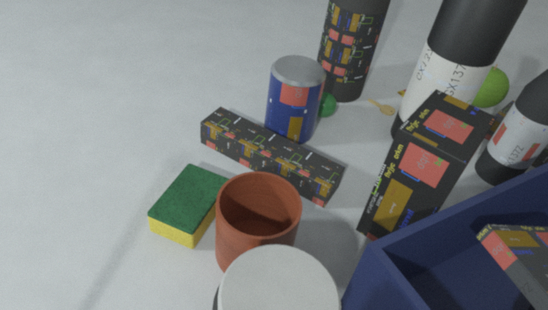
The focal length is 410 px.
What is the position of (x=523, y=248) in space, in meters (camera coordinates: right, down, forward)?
(0.213, 0.081, 0.350)

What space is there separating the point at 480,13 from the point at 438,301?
1.051ft

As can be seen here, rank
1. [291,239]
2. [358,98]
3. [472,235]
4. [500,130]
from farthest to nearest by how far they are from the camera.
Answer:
[358,98] → [500,130] → [472,235] → [291,239]

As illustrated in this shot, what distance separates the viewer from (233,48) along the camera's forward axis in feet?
2.53

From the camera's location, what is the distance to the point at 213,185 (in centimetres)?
47.5

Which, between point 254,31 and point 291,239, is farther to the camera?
point 254,31

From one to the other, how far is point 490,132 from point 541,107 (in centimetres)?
16.1

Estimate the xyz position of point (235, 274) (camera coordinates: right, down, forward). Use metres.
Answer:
(-0.026, 0.081, 0.275)

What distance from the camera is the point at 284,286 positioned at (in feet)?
0.90

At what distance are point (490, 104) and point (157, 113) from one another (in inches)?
21.49

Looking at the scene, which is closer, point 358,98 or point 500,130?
point 500,130

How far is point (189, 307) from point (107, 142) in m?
0.27

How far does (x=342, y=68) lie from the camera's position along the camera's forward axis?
0.64 m

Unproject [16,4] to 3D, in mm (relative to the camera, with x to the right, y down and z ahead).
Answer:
(-505, -296, 799)

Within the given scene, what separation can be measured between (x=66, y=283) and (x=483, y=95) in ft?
2.15

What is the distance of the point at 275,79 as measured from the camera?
1.725 ft

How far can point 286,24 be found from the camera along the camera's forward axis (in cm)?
86.6

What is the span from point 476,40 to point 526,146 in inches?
6.19

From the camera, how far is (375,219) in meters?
0.46

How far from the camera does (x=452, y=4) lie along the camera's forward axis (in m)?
0.47

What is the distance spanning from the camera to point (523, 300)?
0.45m

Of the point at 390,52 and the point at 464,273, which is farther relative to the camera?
the point at 390,52

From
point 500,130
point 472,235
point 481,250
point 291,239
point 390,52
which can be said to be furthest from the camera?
point 390,52
